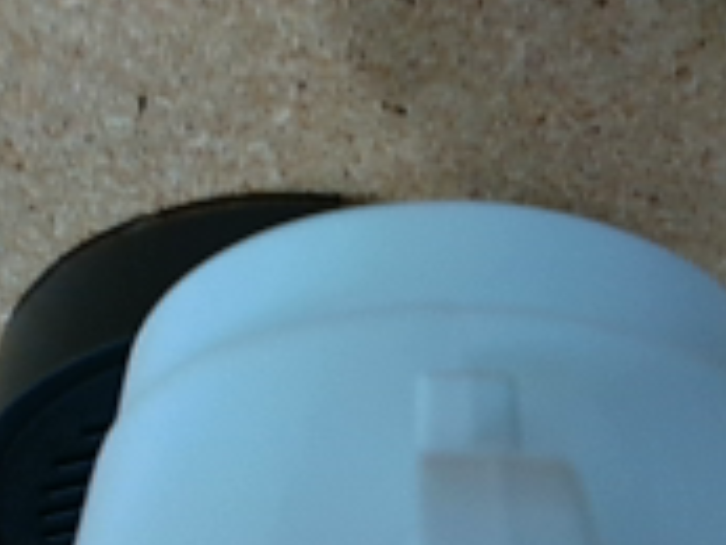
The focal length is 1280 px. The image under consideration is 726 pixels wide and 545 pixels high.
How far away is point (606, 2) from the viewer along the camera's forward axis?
0.20 meters

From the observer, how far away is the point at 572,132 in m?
0.21

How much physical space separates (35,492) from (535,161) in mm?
106

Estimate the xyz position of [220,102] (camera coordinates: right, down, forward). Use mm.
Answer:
(-23, -28, 206)

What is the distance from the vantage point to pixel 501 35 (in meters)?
0.20

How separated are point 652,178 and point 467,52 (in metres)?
0.04

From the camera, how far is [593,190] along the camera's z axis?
0.22 m

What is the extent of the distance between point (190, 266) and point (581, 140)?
6.8 centimetres

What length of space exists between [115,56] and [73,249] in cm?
4.4

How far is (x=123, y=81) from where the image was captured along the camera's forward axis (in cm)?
20.3

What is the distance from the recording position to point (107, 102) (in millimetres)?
206

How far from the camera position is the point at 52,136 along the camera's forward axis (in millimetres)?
211

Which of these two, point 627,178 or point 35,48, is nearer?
point 35,48

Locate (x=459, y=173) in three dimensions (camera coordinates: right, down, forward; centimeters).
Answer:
(1.6, -1.7, 21.8)

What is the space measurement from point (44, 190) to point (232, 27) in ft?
0.16

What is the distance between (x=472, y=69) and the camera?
20.3 cm

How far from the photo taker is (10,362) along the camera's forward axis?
0.22 metres

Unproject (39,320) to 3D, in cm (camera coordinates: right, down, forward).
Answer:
(-5.6, 0.8, 22.1)
